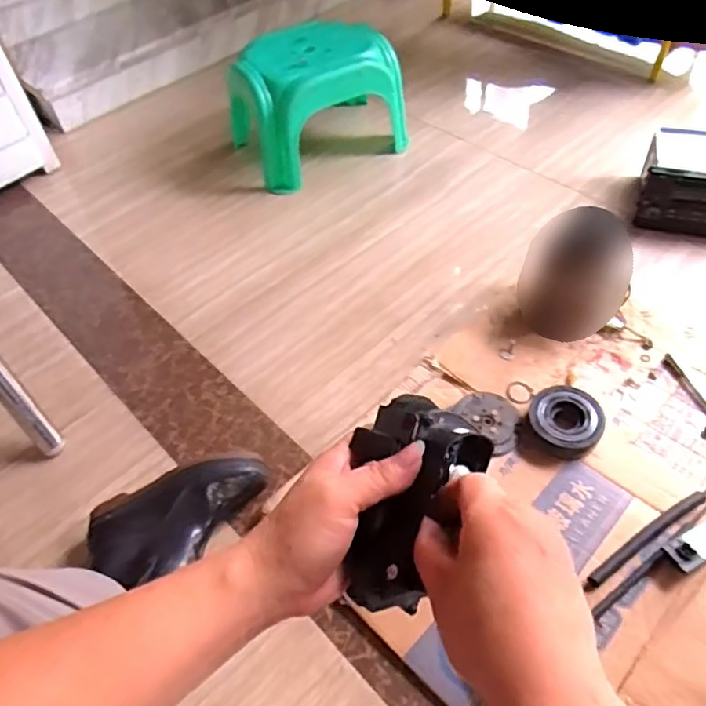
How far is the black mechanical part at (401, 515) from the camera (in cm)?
36.8
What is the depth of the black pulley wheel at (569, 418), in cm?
87.4
